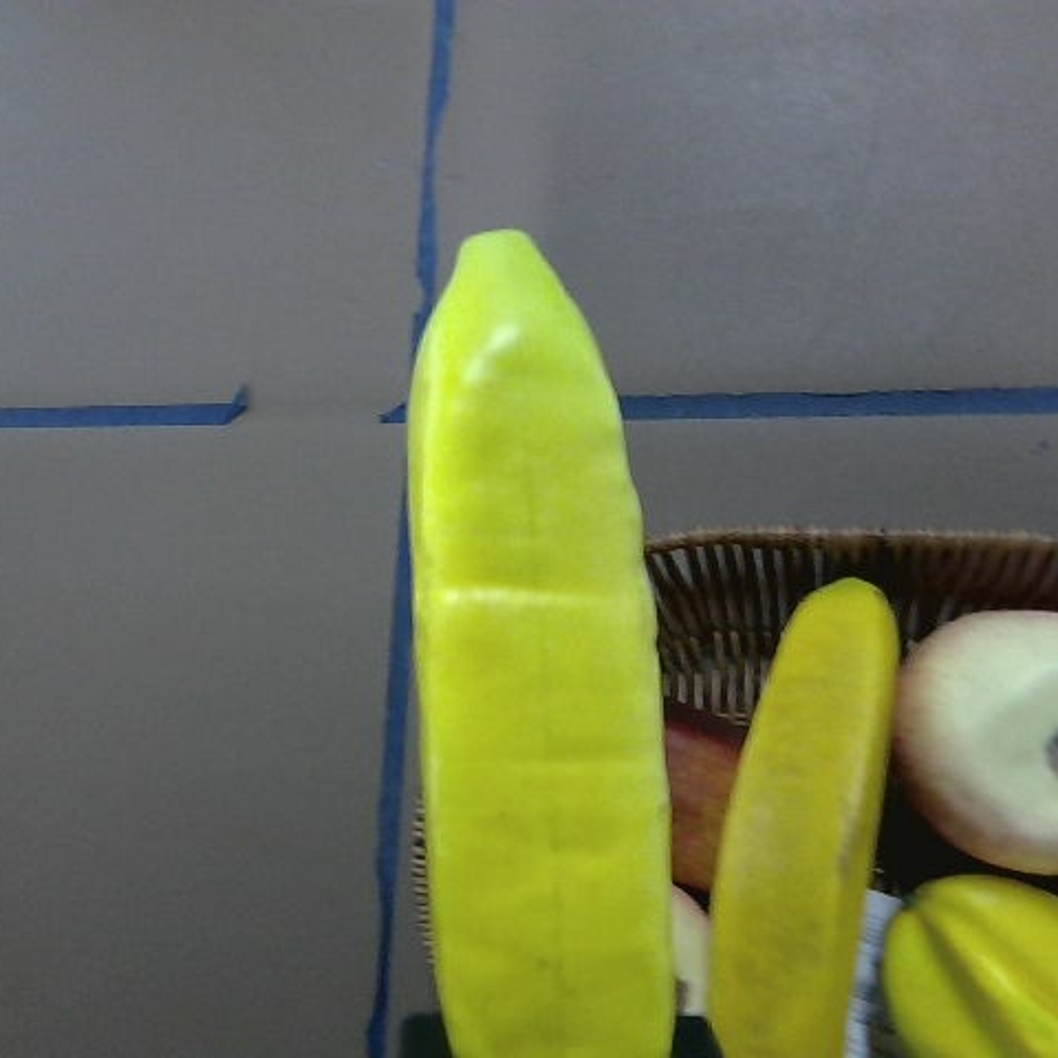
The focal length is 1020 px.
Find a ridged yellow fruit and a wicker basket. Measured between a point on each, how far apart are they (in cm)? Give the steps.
Ridged yellow fruit: at (810, 781), depth ≈ 28.9 cm
Wicker basket: at (728, 585), depth ≈ 37.0 cm
Difference in the image plane ≈ 5.1 cm
Depth difference = 37.0 − 28.9 = 8.1 cm
Distance = √(difference in the image plane² + depth difference²) = √(5.1² + 8.1²) = 9.6 cm
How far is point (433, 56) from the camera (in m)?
0.469
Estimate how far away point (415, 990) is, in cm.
40.9
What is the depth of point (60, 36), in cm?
53.5
